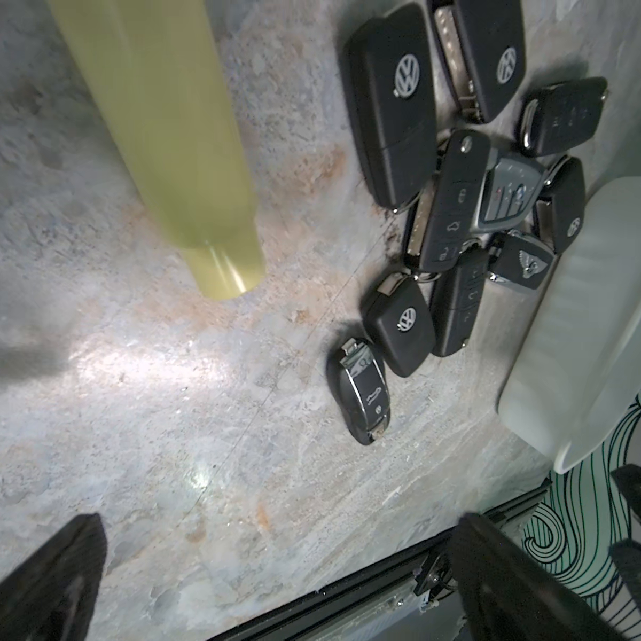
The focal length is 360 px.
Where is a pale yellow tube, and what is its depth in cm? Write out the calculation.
Pixel: (169, 127)
Edges: (122, 157), (231, 105)
Size in pixels = √((231 − 122)² + (157 − 105)²) = 121 px
True size ≈ 3.0 cm
Distance from the camera = focal length × true size ÷ size in pixels = 360 × 3.0 ÷ 121 = 8.9 cm
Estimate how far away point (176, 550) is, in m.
0.185
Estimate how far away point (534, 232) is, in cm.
25.9
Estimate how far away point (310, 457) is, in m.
0.218
